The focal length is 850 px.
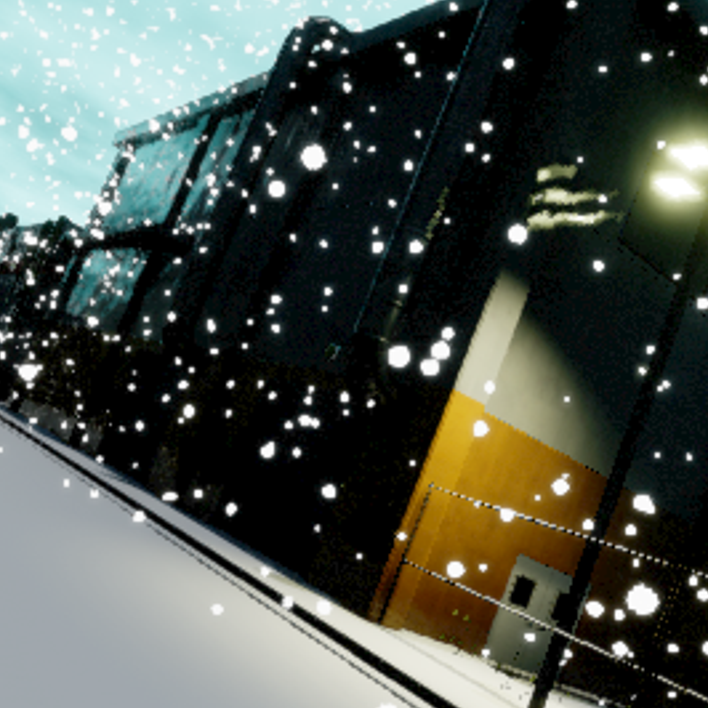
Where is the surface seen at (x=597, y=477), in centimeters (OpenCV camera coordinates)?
(576, 301, 2137)

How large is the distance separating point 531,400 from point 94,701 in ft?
48.0

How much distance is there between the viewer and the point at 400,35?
24964mm

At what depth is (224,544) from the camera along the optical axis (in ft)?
66.0

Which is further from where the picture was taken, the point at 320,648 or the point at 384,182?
the point at 384,182

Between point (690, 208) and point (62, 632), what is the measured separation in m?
19.6

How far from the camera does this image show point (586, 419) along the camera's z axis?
21.0m

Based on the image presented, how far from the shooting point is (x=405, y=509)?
57.0 ft

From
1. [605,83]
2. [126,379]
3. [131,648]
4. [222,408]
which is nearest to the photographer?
[131,648]

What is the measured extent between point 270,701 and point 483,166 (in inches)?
593

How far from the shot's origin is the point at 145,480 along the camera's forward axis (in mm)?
27661

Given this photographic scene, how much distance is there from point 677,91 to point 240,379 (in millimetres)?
13835

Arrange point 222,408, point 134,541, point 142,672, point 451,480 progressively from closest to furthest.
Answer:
point 142,672, point 134,541, point 451,480, point 222,408

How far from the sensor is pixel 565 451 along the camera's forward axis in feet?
67.7

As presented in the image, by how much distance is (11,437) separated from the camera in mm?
28214

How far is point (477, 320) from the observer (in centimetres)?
1811

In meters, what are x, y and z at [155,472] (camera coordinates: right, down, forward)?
(-6.60, 3.91, 27.39)

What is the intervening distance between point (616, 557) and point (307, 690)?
1389cm

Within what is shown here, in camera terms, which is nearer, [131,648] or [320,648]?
[131,648]

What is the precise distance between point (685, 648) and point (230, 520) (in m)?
12.4

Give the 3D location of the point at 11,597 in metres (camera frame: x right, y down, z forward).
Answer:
(-3.57, 2.54, 8.48)

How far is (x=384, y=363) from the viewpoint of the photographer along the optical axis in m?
18.3

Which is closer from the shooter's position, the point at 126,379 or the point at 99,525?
the point at 99,525
